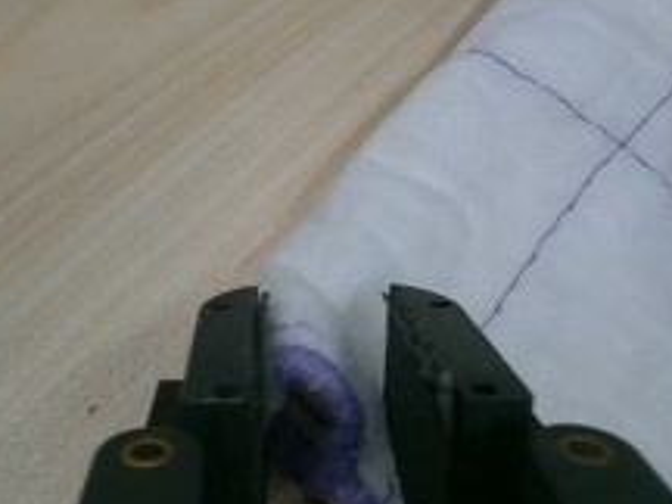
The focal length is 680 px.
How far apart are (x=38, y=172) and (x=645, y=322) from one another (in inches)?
4.62

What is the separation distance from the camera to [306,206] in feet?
0.429

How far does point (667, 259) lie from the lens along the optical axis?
139mm

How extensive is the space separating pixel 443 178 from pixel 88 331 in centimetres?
6.6

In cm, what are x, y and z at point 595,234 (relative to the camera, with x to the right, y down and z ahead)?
(5.0, -0.3, 13.7)

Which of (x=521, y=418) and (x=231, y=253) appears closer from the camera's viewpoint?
(x=521, y=418)

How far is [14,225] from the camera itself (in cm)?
11.7

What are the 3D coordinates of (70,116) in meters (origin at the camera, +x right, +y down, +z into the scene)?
(-0.052, -0.027, 0.130)

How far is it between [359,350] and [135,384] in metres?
0.039

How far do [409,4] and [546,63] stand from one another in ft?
0.111

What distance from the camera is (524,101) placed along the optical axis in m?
0.136

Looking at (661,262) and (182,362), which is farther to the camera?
(661,262)

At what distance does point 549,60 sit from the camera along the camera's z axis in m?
0.151

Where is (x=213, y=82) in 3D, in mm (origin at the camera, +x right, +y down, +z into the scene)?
(-26, -35, 140)

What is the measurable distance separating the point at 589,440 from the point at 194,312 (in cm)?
7.0

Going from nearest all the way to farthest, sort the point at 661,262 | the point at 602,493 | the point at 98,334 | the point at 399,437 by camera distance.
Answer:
1. the point at 602,493
2. the point at 399,437
3. the point at 98,334
4. the point at 661,262

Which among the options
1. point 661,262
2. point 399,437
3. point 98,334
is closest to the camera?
point 399,437

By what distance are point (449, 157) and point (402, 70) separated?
37mm

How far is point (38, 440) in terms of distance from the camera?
101 mm

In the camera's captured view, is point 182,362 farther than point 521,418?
Yes

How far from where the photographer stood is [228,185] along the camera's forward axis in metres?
0.130

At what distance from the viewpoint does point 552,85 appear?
146mm

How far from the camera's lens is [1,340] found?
0.353 feet
